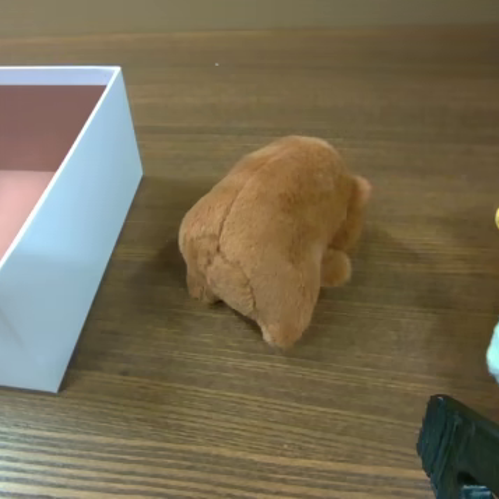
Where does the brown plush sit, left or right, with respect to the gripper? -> Right.
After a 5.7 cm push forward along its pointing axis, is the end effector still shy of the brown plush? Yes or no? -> Yes.
